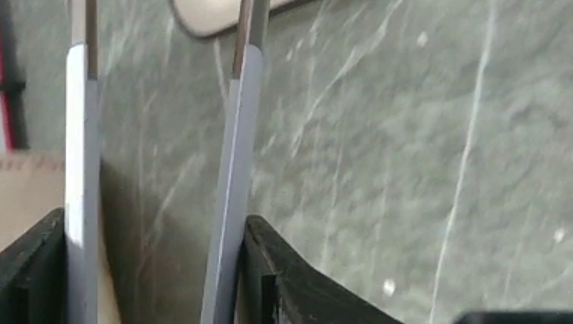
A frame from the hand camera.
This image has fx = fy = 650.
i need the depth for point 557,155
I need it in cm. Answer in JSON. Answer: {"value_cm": 29.0}
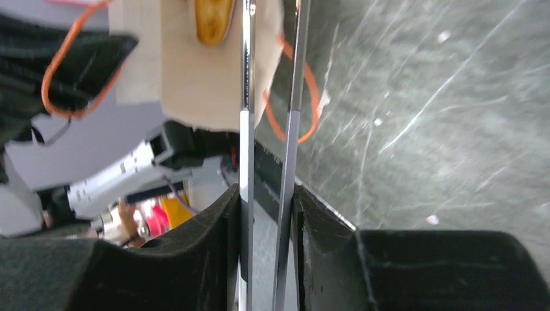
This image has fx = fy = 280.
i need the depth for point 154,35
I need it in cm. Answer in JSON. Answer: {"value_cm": 29.5}
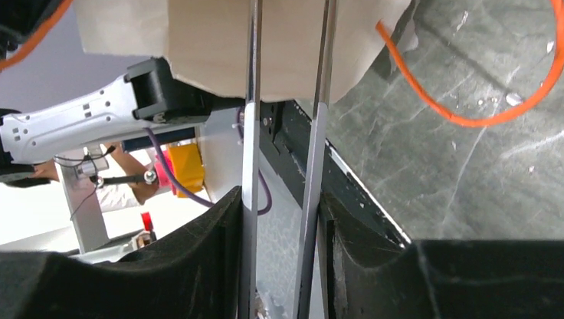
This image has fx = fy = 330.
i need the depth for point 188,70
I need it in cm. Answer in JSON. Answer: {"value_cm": 22.7}
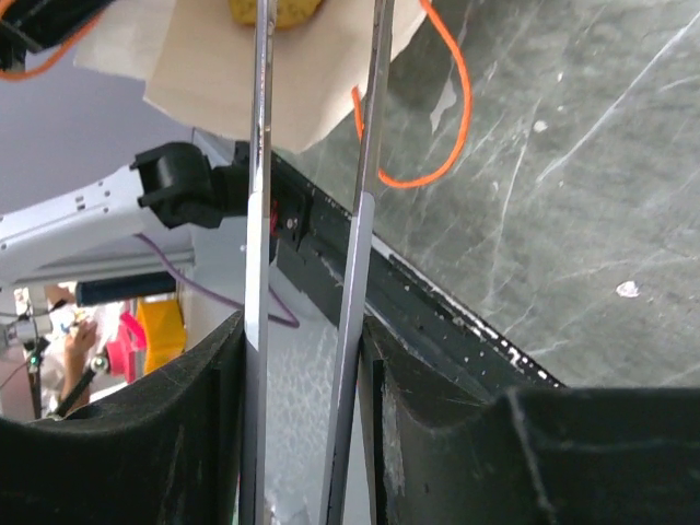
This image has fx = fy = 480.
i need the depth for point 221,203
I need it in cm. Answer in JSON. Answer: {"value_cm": 52.0}
